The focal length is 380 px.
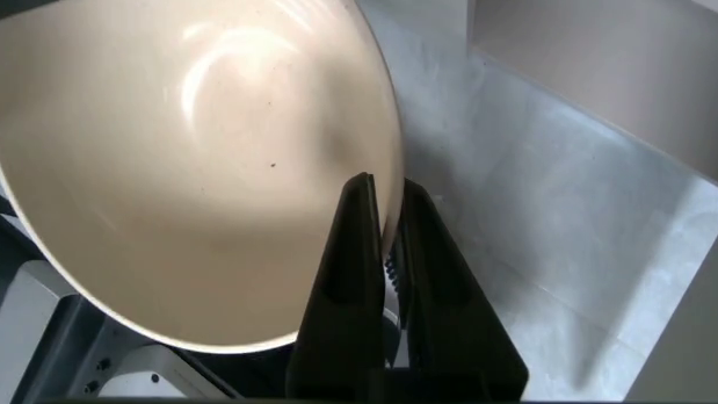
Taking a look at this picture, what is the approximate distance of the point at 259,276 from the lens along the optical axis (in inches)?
6.46

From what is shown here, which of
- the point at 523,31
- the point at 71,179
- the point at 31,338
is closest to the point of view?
the point at 71,179

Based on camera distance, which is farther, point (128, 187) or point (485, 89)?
point (485, 89)

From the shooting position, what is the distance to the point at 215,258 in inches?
6.79

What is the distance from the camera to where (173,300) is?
155mm

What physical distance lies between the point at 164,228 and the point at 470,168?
0.564 m

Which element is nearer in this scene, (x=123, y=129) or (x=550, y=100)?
(x=123, y=129)

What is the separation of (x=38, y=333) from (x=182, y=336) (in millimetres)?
288

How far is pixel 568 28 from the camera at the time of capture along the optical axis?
0.482 meters

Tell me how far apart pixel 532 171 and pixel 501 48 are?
0.219 m

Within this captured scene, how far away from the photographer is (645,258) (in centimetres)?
59.8

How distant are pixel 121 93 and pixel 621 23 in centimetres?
54.8

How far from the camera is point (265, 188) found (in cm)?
18.2

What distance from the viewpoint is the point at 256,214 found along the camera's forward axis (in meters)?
0.181

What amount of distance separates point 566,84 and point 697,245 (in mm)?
337

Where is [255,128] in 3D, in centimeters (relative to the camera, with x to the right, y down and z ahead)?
(-4.9, -3.5, 17.9)

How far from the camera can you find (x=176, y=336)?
0.143m

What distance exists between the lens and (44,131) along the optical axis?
153 millimetres

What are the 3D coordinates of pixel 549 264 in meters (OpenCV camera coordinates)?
(0.317, 0.104, 0.638)

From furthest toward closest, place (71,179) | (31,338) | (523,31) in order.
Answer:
(523,31)
(31,338)
(71,179)

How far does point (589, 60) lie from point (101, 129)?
21.13 inches

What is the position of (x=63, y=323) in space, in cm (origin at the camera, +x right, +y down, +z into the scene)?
(-26.2, 10.7, 33.3)

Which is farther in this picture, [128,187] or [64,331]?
[64,331]
